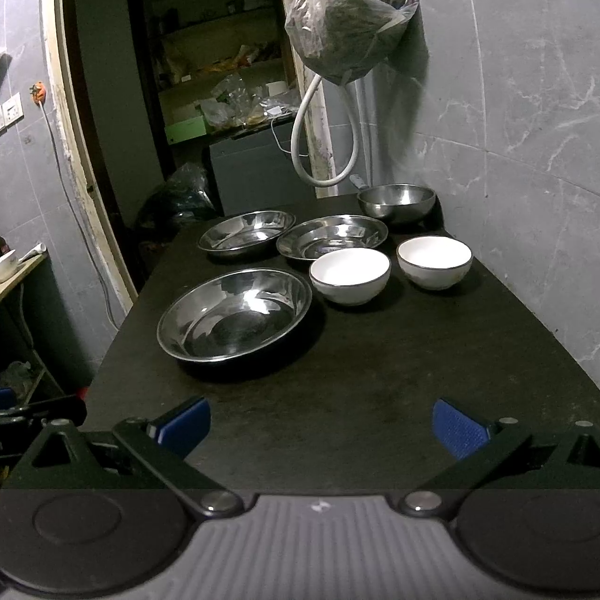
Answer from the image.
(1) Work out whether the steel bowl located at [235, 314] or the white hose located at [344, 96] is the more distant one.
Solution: the white hose
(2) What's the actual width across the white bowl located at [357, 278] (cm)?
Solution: 8.4 cm
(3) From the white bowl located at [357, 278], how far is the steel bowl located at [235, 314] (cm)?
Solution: 13.9 cm
